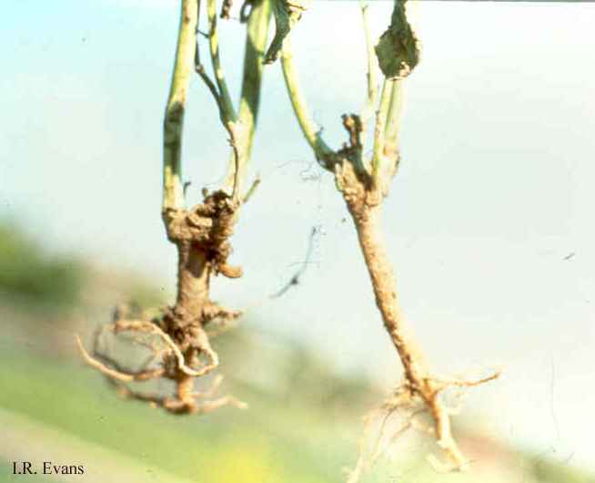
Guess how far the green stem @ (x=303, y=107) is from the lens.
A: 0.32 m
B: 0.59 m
B: 0.59 m
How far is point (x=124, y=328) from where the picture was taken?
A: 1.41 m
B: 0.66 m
B: 0.66 m
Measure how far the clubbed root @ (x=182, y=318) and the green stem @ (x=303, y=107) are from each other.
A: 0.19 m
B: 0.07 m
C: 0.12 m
C: 0.12 m
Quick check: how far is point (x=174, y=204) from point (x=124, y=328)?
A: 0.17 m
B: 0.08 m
B: 0.08 m
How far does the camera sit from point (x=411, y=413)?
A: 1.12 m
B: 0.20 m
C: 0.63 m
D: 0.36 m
C: 0.63 m
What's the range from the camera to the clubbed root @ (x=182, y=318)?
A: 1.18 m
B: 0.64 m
B: 0.64 m
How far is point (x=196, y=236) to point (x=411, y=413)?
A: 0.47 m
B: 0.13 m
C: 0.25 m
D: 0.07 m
B: 0.13 m
